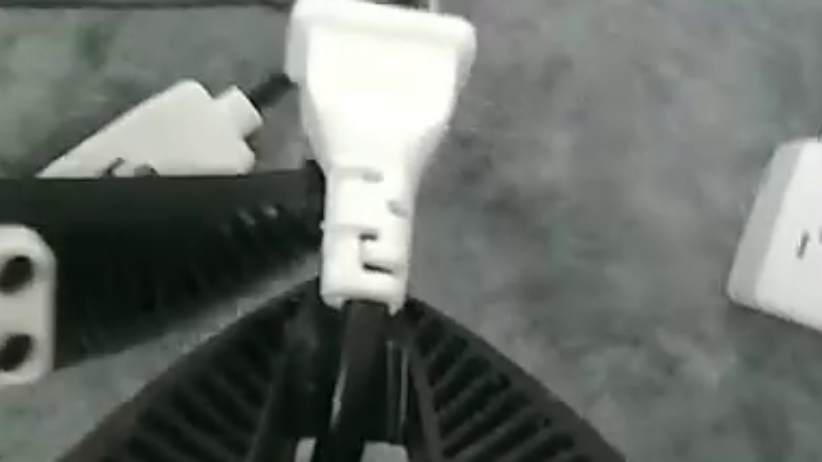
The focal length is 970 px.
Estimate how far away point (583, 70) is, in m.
0.27
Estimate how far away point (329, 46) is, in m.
0.12
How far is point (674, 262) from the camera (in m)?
0.28
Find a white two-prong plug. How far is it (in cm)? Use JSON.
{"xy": [378, 72], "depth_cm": 11.9}
